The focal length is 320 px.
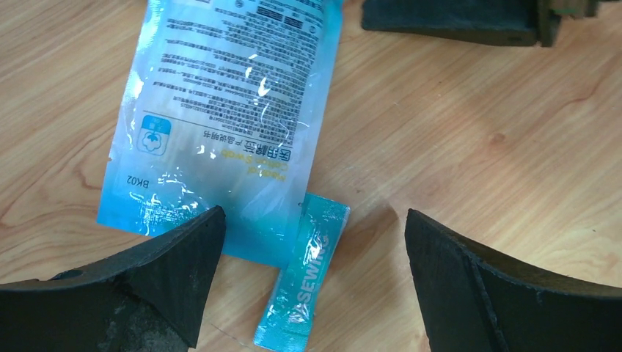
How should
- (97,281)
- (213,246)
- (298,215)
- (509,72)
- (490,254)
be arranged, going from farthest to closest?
(509,72)
(298,215)
(213,246)
(490,254)
(97,281)

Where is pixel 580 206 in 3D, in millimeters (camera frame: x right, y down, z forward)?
(143, 15, 170)

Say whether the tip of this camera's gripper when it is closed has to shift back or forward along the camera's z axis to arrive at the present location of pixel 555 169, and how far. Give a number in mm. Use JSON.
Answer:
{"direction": "forward", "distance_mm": 21}

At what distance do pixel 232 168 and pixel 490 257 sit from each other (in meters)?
0.108

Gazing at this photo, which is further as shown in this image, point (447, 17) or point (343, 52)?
point (343, 52)

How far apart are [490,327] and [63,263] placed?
0.576ft

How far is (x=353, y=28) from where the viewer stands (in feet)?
0.546

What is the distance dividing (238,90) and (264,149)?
0.097 ft

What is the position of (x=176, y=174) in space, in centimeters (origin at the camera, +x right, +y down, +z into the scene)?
(-6.4, -0.2, 14.4)

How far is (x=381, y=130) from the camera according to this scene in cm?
16.4

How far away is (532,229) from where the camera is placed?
16.7cm

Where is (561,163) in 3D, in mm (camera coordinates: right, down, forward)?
(133, -8, 171)

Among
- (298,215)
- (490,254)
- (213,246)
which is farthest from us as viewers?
(298,215)

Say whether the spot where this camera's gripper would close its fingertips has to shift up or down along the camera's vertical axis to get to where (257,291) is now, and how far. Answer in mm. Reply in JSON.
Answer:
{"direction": "down", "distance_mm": 37}

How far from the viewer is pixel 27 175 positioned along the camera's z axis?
0.148 metres

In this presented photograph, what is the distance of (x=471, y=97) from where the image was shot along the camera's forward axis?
16.9cm

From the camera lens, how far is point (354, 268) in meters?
0.158

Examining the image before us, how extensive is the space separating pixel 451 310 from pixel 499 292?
0.097 feet

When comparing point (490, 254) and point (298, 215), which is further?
point (298, 215)

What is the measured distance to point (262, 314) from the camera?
0.152 meters

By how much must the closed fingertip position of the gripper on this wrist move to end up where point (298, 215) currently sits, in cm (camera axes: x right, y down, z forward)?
(-0.7, 0.0, 0.3)

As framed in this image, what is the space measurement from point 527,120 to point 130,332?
19.8 cm

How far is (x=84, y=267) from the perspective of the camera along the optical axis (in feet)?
0.265

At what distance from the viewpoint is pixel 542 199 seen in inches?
6.64

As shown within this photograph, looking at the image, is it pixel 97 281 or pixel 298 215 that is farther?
pixel 298 215

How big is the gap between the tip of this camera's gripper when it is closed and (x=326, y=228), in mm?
10

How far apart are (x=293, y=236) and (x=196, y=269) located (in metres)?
0.050
